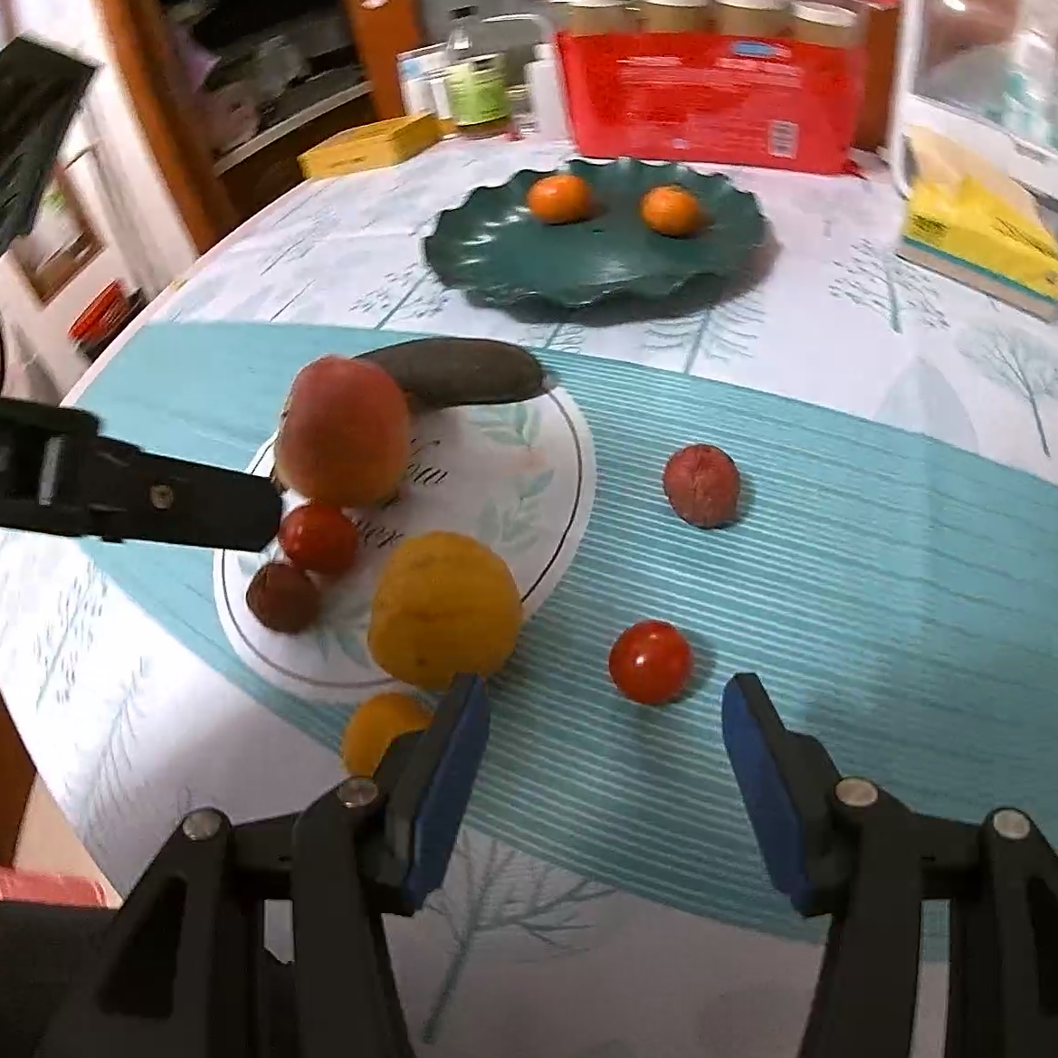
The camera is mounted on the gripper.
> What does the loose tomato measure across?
~2.8 centimetres
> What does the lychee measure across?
~3.1 centimetres
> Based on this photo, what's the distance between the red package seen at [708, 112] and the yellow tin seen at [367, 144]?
~45.1 centimetres
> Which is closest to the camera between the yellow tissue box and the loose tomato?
the loose tomato
